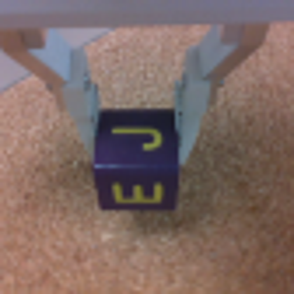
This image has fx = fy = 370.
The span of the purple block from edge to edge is 3.4 centimetres.
